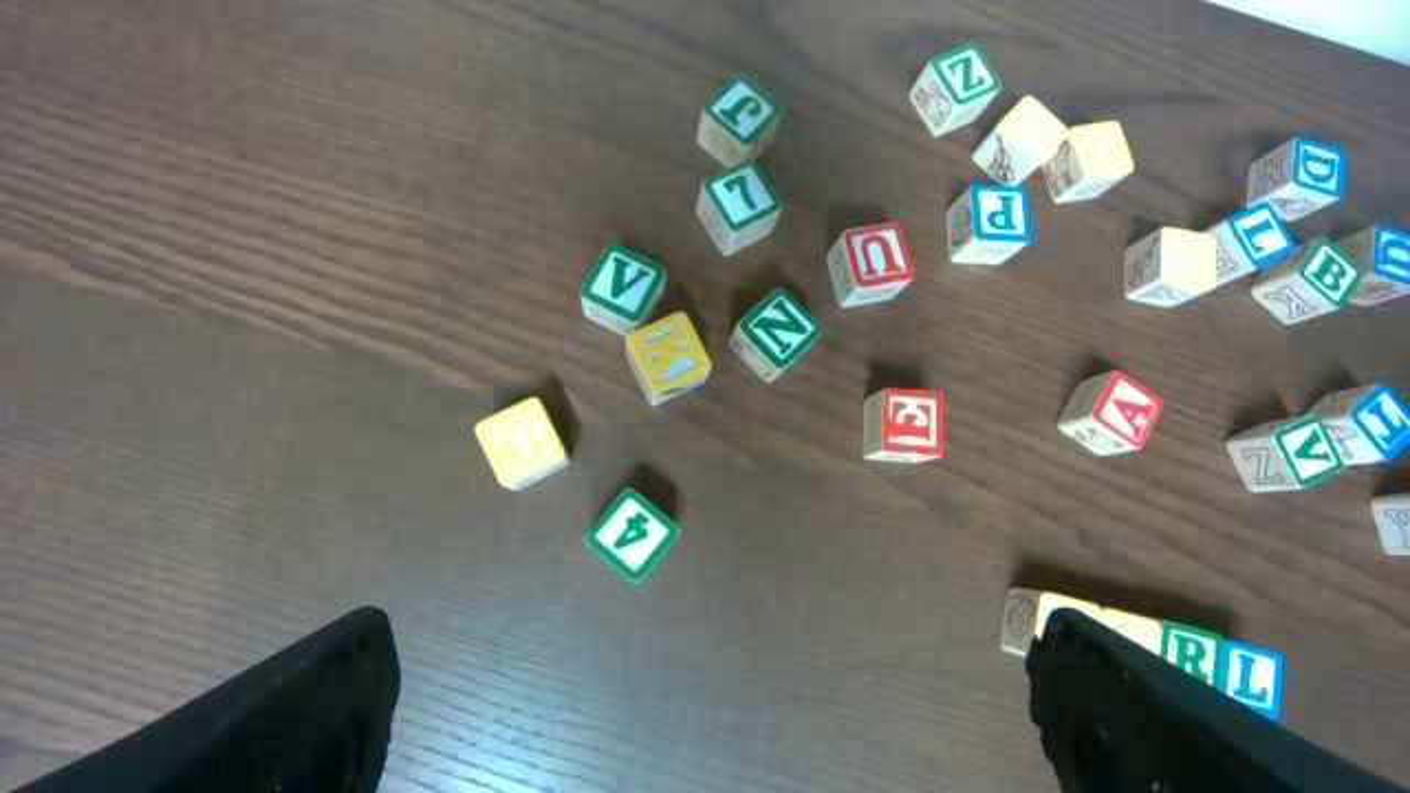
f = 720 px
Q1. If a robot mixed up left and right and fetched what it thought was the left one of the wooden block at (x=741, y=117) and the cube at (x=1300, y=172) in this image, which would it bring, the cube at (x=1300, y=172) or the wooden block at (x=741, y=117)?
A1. The cube

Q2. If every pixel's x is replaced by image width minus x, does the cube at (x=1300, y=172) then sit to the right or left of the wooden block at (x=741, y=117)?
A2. Left

